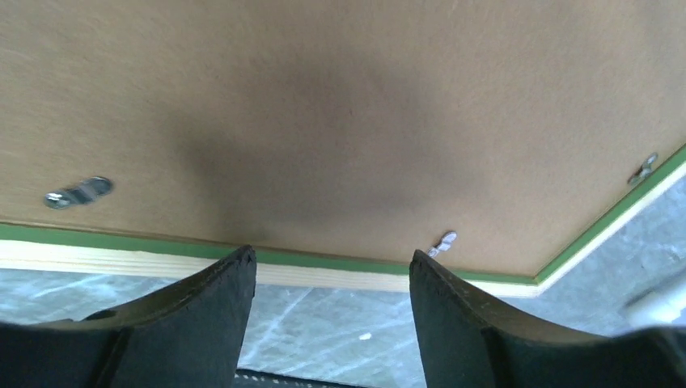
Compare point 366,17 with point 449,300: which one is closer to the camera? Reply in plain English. In this photo, of point 366,17 and point 449,300, the one closer to the camera is point 449,300.
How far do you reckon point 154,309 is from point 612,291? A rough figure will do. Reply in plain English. From point 154,309 to point 612,291 it is 52cm.
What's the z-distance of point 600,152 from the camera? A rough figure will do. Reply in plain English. From the lens, point 600,152 is about 20cm away.
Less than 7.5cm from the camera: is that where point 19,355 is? Yes.
